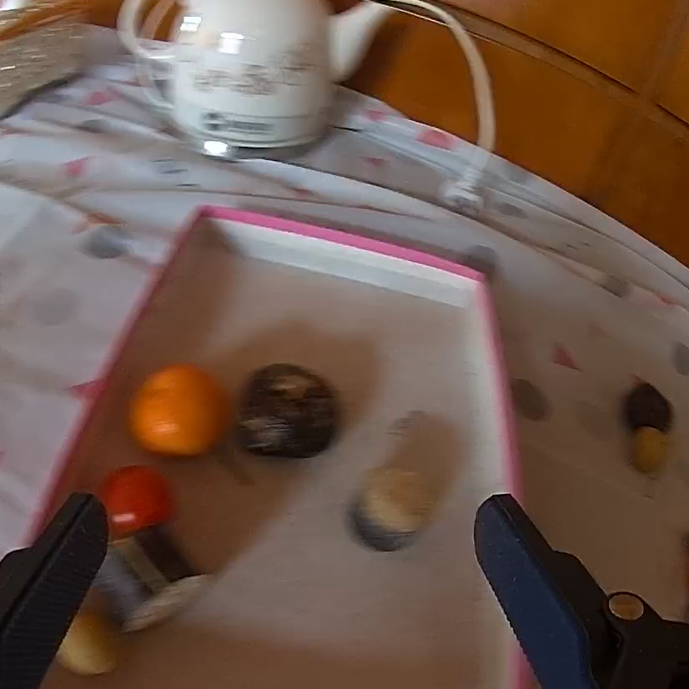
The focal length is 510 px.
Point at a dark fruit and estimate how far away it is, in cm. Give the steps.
Location: (287, 411)
Opposite edges: (238, 407), (340, 417)
Size in pixels = sqrt((340 - 238)**2 + (417 - 407)**2) = 102 px
True size ~ 4.6 cm
Depth = focal length * true size / size in pixels = 510 * 4.6 / 102 = 23.0 cm
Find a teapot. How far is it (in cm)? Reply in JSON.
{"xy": [248, 49], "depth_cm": 35.1}
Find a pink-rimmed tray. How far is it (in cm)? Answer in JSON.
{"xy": [495, 357], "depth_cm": 26.4}
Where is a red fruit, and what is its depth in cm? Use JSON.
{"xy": [138, 499], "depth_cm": 18.3}
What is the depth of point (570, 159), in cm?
44.0
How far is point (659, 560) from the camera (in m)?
0.23
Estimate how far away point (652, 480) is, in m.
0.27
